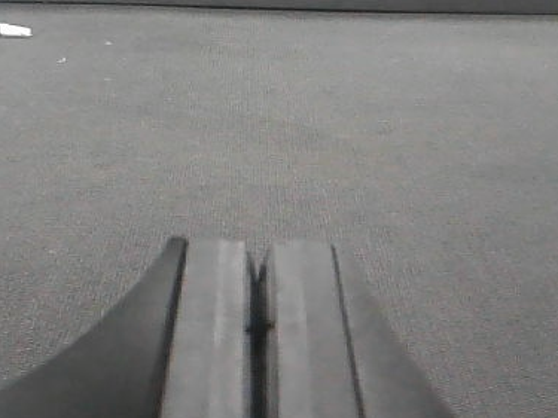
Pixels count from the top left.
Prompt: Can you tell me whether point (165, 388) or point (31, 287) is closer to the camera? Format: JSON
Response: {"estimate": "point (165, 388)"}

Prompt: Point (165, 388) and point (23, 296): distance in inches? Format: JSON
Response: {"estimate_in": 11.5}

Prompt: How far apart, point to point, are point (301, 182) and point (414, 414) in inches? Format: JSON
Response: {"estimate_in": 16.0}

